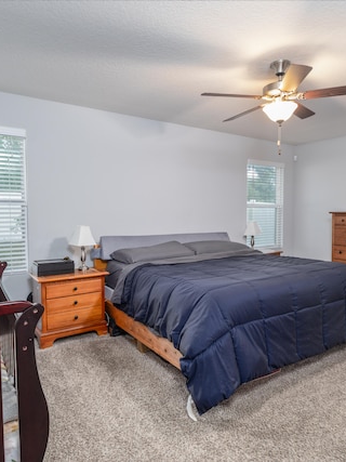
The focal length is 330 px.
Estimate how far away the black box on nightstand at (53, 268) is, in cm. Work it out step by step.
Endpoints: (32, 269), (74, 266)
True size ≈ 40.3 cm
Apparent size = sqrt((74 - 32)^2 + (269 - 266)^2) = 42 px
Distance = focal length * true size / apparent size = 330 * 40.3 / 42 = 316.6 cm
